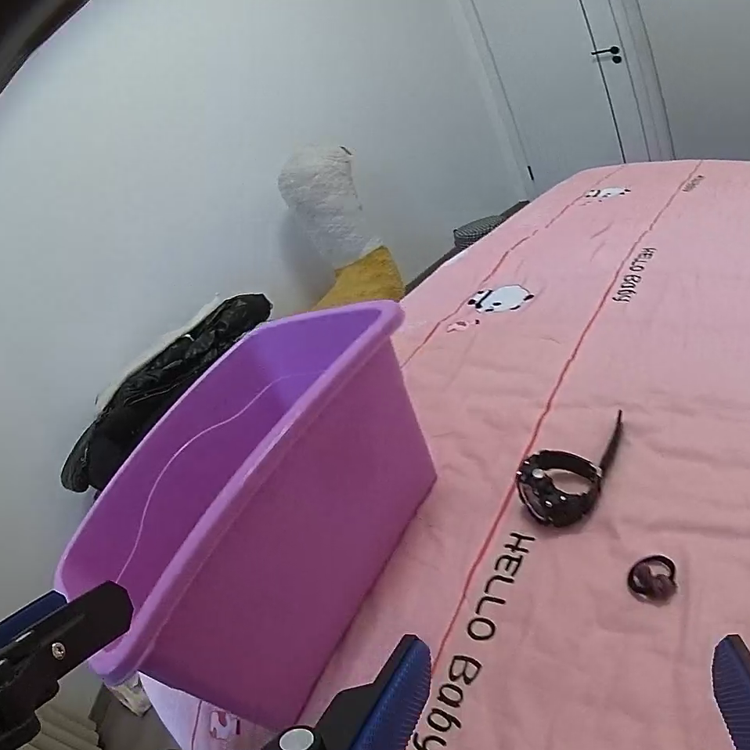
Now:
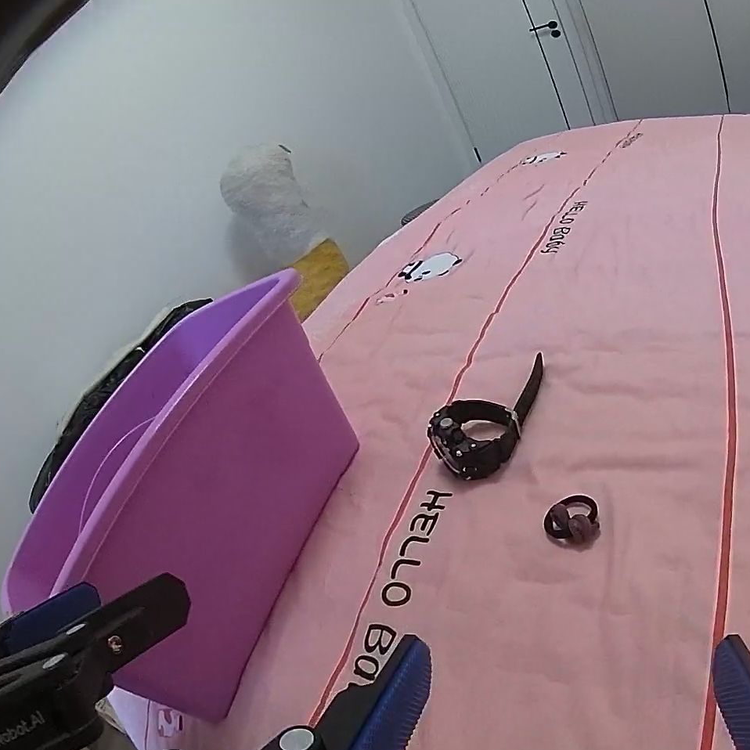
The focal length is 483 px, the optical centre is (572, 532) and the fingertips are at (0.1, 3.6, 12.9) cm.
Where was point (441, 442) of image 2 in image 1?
[532, 491]
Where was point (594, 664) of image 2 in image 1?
[667, 708]
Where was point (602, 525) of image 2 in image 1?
[679, 585]
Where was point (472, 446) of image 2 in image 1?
[561, 498]
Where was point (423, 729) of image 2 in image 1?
out of view
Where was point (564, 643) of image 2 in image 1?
[641, 688]
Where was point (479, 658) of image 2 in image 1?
[561, 695]
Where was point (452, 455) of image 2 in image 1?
[541, 504]
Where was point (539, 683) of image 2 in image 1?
[617, 721]
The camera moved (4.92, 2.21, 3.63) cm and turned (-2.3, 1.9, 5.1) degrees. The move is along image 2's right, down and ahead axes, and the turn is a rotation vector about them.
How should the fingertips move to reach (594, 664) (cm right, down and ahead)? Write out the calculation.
Match in image 1: (667, 708)
Lens distortion: too large to triangulate
Depth by eye ≈ 26.2 cm
Right of the camera ≈ 1.2 cm
Down from the camera ≈ 7.4 cm
From the fingertips = (right, down, depth) − fingertips = (1.2, 7.4, 26.2) − (0.1, 3.6, 12.9) = (1.1, 3.8, 13.3) cm
Would closing now pinch that exact spot? no
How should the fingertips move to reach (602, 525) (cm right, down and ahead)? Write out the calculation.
Match in image 1: (679, 585)
Lens distortion: small
Corrected for the turn = (679, 585) rotated by (2.3, -1.9, -5.1) degrees = (665, 556)
Shift in x = 665 − 602 = 63 px
Pixels from centre = 665 − 572 = 93 px
Depth = (focal length × move right − pixels from centre × move ahead) ÷ shift = (483 × 4.92 − 93 × 3.63) ÷ 63 = (2376.36 − 337.59) ÷ 63 = 2038.77 ÷ 63 = 32.4 cm
Right of the camera = (x − centre x) × depth ÷ focal length = (602 − 572) × 32.4 ÷ 483 = 2.0 cm
Down from the camera = (y − centre y) × depth ÷ focal length = (525 − 532) × 32.4 ÷ 483 = -0.5 cm
From the fingertips = (right, down, depth) − fingertips = (2.0, -0.5, 32.4) − (0.1, 3.6, 12.9) = (1.9, -4.1, 19.5) cm
Would closing now pinch that exact spot? no
